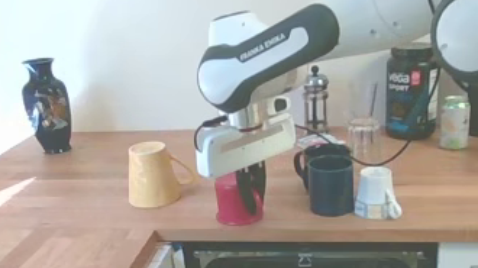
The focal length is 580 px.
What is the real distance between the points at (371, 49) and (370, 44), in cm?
1.6
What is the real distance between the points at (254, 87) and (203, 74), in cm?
8.5
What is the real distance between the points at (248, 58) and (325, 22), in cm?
12.6
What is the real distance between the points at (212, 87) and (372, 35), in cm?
24.4
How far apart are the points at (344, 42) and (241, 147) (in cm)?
33.3
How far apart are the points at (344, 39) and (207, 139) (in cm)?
32.2
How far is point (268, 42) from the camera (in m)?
0.743
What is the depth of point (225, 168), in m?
0.977
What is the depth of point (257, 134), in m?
1.006
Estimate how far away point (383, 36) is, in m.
0.686
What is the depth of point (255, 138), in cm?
100.7
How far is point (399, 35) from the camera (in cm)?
68.0
